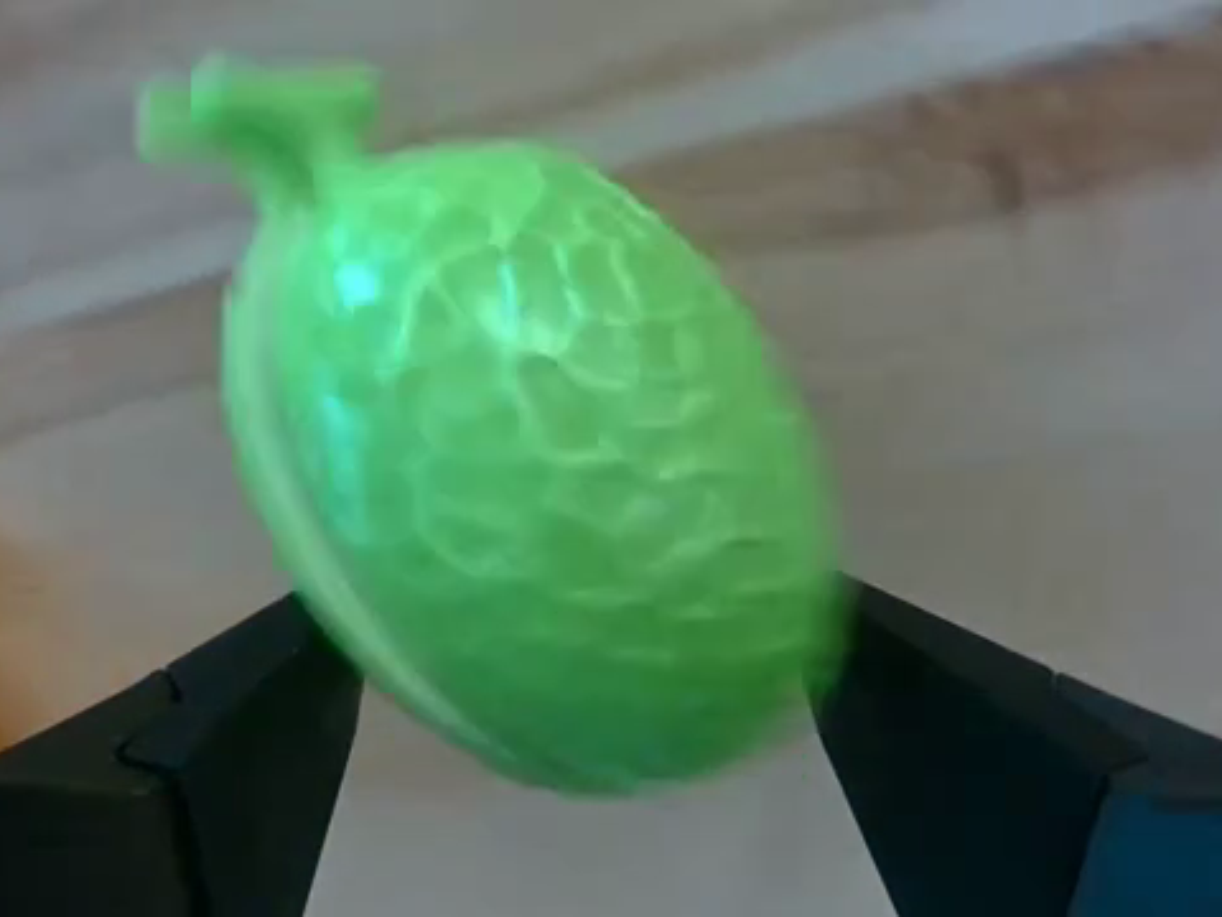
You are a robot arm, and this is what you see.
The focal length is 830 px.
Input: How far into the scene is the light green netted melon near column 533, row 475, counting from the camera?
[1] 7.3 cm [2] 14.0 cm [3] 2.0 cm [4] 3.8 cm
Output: [1] 7.3 cm
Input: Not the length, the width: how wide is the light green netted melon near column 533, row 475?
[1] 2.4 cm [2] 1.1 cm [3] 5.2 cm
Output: [3] 5.2 cm
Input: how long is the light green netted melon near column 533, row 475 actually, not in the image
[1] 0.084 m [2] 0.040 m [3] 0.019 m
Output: [1] 0.084 m
